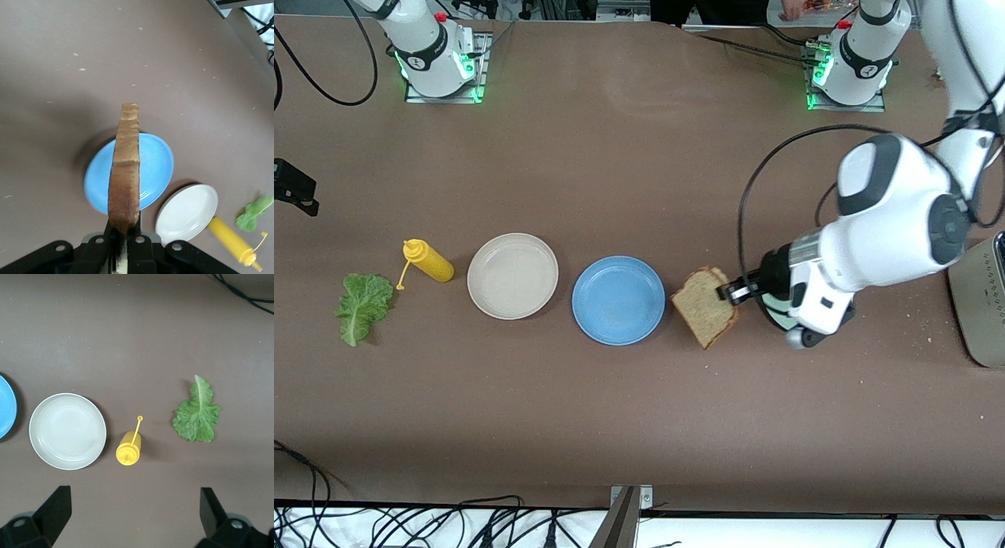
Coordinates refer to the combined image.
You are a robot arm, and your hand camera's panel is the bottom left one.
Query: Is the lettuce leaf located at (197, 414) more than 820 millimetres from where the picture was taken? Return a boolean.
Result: False
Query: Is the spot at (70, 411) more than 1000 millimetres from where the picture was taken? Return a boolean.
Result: False
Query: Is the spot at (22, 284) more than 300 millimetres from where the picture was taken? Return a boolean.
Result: True
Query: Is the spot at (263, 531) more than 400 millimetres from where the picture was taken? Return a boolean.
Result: True
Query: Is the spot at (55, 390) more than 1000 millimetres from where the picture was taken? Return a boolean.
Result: False
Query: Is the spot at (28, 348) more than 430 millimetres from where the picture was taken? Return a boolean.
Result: True
